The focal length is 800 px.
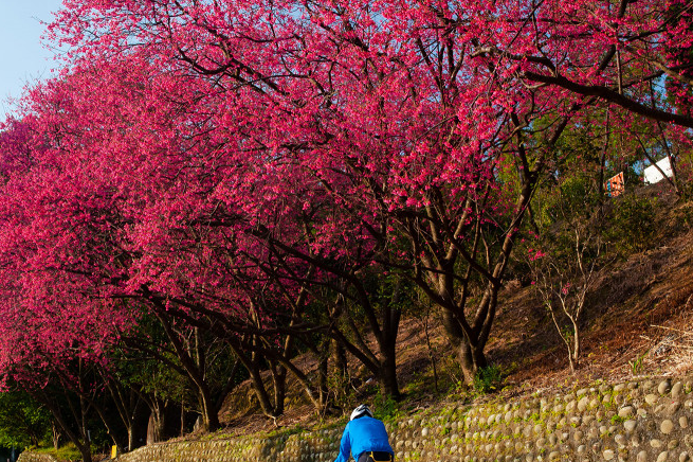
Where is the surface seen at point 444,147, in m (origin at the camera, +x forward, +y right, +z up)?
(10.41, 1.29, 1.09)

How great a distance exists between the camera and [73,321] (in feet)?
69.2

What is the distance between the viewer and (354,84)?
477 inches

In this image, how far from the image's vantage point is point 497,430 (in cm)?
1010

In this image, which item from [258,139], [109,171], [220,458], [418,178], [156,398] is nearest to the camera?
[418,178]

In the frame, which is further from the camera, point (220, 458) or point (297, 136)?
point (220, 458)

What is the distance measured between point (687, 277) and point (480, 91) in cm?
555

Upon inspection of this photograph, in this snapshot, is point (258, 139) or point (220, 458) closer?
point (258, 139)

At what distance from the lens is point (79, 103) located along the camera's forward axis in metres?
18.0

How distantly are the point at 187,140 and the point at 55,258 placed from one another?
559 centimetres

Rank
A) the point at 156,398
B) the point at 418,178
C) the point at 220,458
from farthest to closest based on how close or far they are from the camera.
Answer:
the point at 156,398 > the point at 220,458 > the point at 418,178

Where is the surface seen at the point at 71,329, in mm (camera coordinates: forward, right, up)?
(21466, -7263, -2598)

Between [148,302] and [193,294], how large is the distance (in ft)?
9.22

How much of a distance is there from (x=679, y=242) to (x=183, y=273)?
9.45m

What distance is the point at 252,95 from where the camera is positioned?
1262 cm

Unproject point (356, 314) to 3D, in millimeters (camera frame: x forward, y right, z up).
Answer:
(18376, 225, -1920)

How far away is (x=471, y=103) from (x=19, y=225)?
11.6 metres

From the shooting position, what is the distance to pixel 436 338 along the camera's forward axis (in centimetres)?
1998

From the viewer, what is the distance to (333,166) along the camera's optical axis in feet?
40.9

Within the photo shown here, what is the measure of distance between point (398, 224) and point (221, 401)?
13.8 meters

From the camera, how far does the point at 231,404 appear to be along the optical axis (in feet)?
95.9

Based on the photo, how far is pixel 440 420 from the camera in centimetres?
1147

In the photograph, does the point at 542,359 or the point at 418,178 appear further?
the point at 542,359
